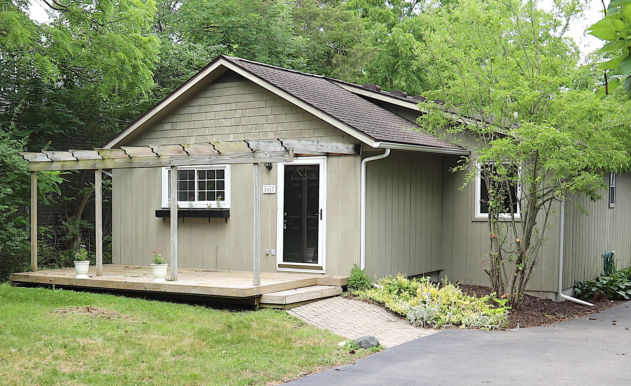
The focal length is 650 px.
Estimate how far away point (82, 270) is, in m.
10.922
